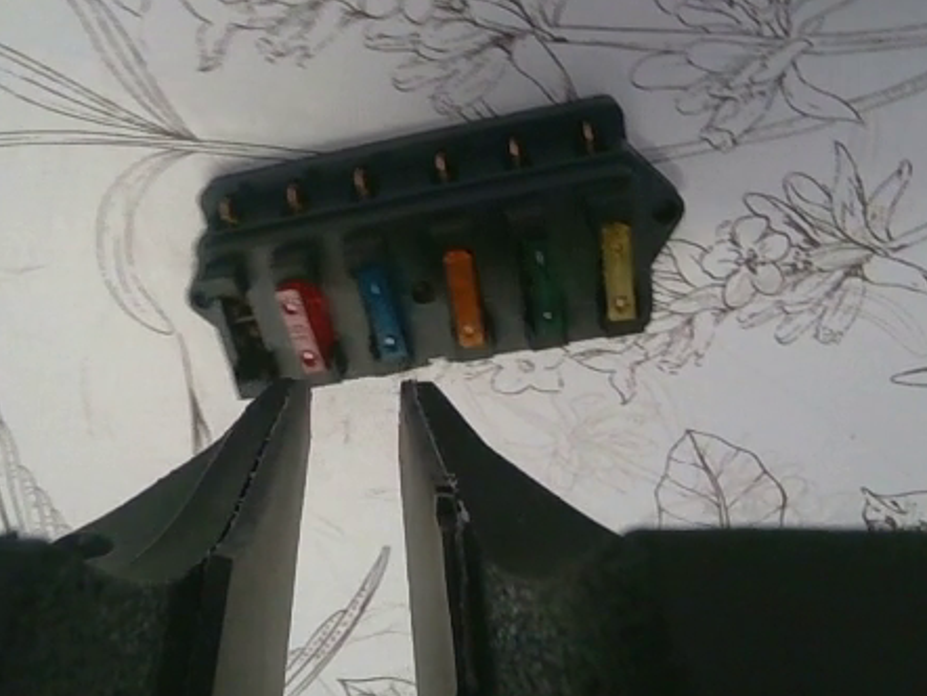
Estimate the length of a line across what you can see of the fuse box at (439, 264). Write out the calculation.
Real size ≈ 5.0 cm
Edge pixels: (415, 133), (457, 362)
Size in the image = √((457 - 415)² + (362 - 133)²) = 233 px
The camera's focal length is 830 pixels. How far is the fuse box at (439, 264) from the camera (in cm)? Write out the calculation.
Depth = focal length · real size / size in the image = 830 · 5.0 / 233 = 17.8 cm
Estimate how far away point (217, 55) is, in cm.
18.0
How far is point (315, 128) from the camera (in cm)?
18.5
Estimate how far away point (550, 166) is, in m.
0.165
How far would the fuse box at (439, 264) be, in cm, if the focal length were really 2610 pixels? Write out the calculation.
Depth = focal length · real size / size in the image = 2610 · 5.0 / 233 = 56.0 cm
